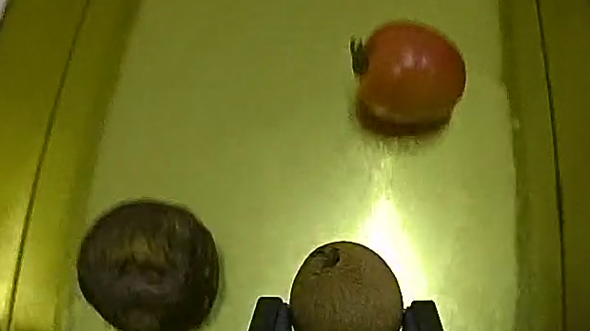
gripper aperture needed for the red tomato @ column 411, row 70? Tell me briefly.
Probably around 3.3 cm.
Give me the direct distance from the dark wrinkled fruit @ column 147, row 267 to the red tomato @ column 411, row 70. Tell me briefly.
About 9.3 cm, straight-line.
